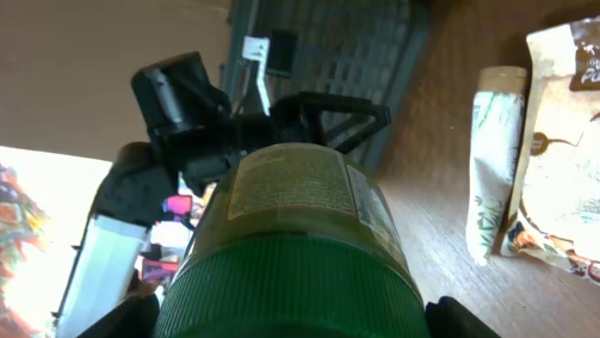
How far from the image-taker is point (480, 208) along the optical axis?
0.422 metres

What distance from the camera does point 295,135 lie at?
343mm

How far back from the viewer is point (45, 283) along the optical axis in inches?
106.60

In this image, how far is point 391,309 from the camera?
72 millimetres

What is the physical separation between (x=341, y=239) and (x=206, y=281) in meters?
0.029

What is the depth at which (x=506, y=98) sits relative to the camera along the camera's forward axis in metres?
0.417

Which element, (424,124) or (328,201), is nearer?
(328,201)

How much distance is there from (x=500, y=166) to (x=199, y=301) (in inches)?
17.04

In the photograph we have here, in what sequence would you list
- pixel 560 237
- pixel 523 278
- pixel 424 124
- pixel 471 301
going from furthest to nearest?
pixel 424 124
pixel 471 301
pixel 523 278
pixel 560 237

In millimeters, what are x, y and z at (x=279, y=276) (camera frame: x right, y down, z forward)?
(-4, 20, 70)

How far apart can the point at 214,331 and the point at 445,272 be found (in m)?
0.519

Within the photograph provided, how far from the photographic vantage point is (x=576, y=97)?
14.43 inches

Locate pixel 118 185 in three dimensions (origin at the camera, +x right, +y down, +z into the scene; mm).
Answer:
(-175, 16, 365)

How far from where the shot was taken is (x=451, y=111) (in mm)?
549

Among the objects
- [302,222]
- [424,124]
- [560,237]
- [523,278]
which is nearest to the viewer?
[302,222]

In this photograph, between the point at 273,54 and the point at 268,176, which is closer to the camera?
the point at 268,176

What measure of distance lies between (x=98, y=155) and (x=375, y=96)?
0.665 meters

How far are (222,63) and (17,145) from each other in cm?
50.0

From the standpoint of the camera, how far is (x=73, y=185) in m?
2.449

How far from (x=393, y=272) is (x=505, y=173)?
1.334 feet

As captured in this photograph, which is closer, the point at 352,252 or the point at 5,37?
the point at 352,252

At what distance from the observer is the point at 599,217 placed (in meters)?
0.325

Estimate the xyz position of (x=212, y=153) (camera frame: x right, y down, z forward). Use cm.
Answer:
(-8.6, -1.5, 38.1)
